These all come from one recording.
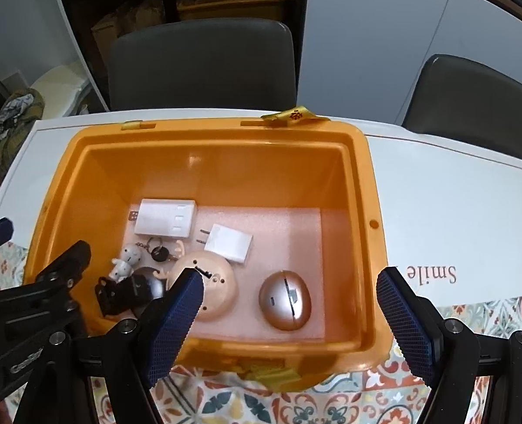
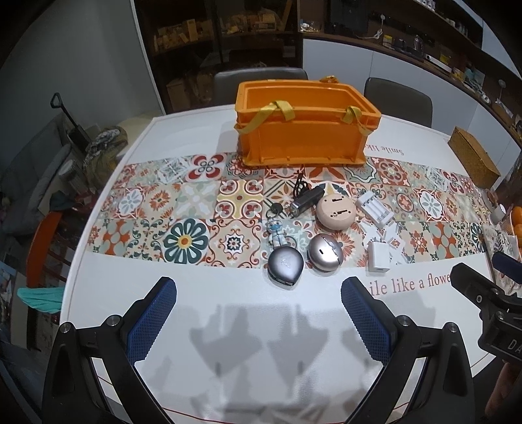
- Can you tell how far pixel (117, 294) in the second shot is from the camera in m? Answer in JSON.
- {"estimate_m": 0.296}
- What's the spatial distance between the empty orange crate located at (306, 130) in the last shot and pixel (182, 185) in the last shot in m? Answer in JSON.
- {"estimate_m": 0.293}
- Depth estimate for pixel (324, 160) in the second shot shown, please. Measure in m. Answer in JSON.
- {"estimate_m": 0.419}
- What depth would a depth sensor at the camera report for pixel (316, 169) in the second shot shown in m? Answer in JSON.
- {"estimate_m": 0.427}
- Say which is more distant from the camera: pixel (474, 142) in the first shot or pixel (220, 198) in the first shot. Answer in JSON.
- {"estimate": "pixel (474, 142) in the first shot"}
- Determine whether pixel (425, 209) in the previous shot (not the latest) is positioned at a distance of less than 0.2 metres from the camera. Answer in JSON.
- {"estimate": false}
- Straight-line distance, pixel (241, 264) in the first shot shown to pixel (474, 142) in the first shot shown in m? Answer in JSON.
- {"estimate_m": 0.494}
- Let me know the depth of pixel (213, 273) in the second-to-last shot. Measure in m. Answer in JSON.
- {"estimate_m": 0.261}
